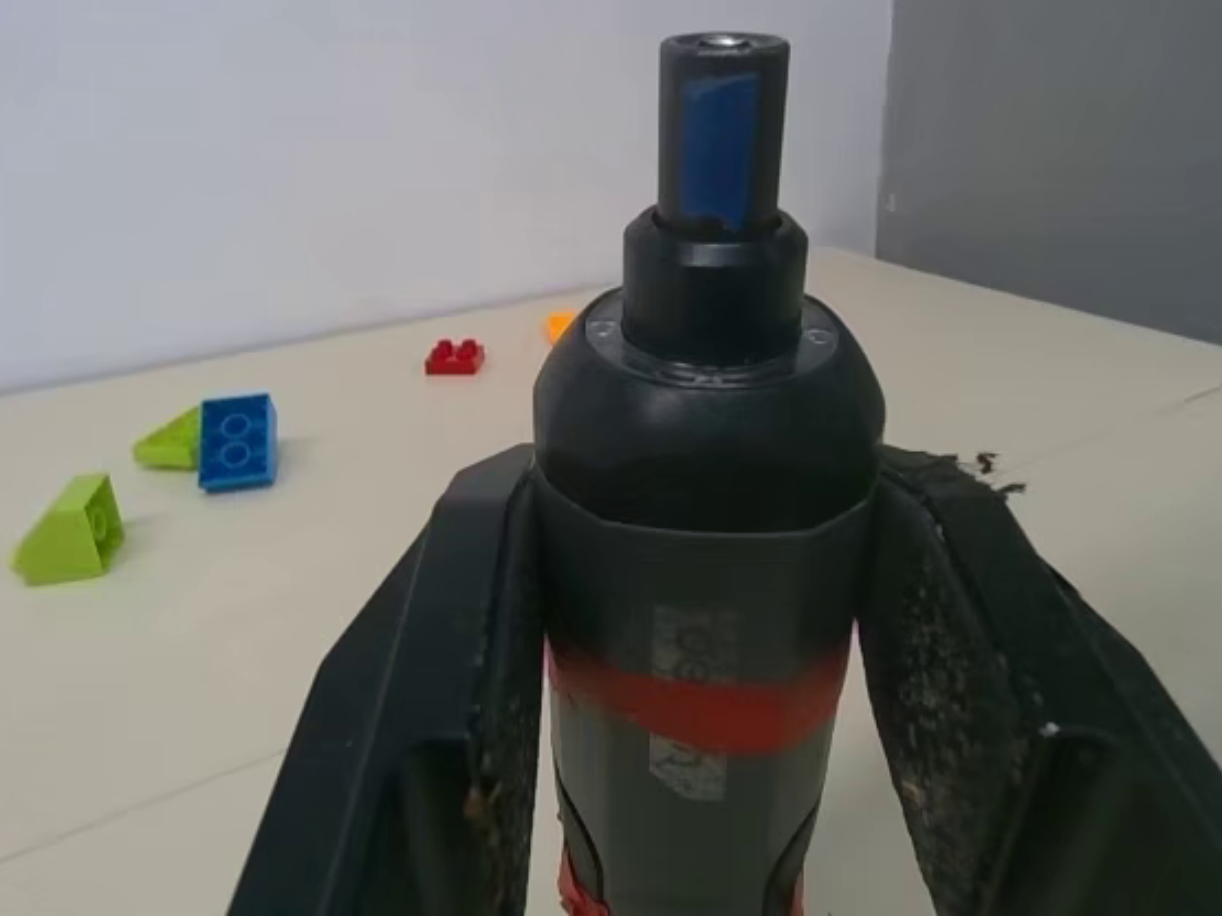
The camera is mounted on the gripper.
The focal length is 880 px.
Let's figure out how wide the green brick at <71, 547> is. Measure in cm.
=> around 3.0 cm
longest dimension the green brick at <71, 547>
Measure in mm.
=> around 43 mm
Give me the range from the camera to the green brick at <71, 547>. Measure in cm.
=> around 33.0 cm
